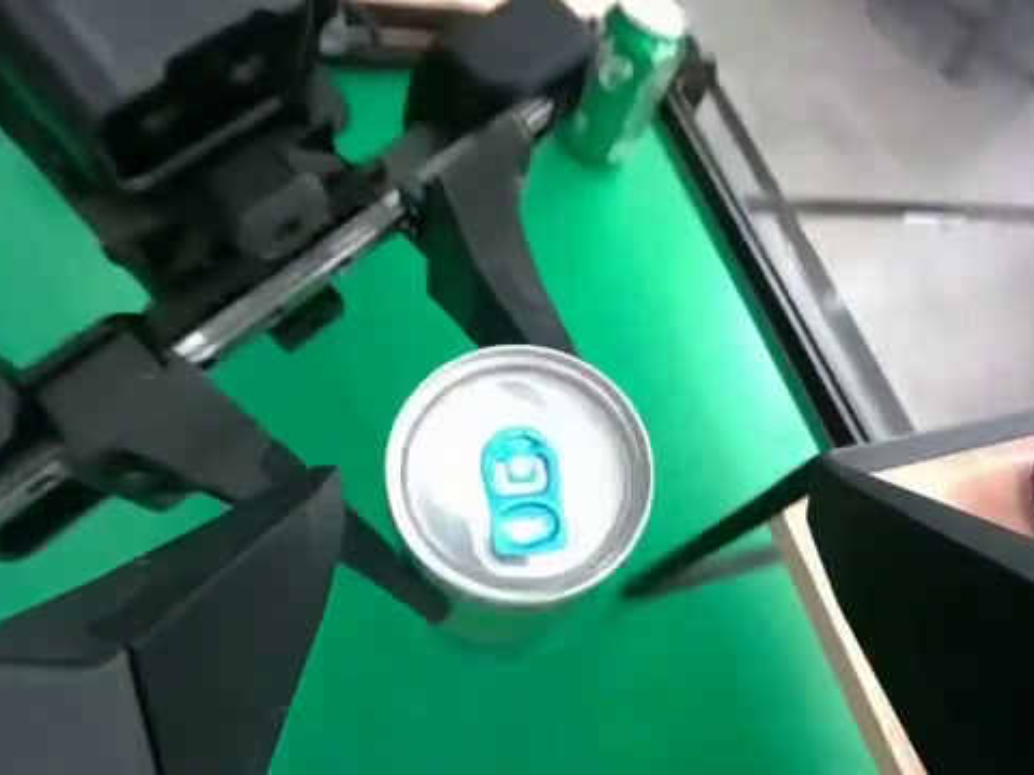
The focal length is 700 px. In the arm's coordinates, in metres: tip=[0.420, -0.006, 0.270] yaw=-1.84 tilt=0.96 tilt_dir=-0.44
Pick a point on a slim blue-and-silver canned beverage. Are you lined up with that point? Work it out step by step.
Slim blue-and-silver canned beverage: pixel (518, 448)
Spot straight below the gripper: (554, 550)
Error right in the image: about -0.007 m
Error up in the image: about 0.020 m
Image right, in the arm's axes = (cos(yaw), sin(yaw)) = (cos(-1.84), sin(-1.84)) = (-0.266, -0.964)
Image up, in the arm's axes = (-sin(yaw), cos(yaw)) = (0.964, -0.266)
Move = error right * image right + error up * image up = -0.007 * (-0.266, -0.964) + 0.020 * (0.964, -0.266) = (0.021, 0.001) m
Target = tip + move = (0.420, -0.006) + (0.021, 0.001) = (0.441, -0.005) m
Length of the move = sqrt(0.021^2 + 0.001^2) = 0.021 m
Lined up (within 0.02 m)? 0.021 >= 0.02, so no
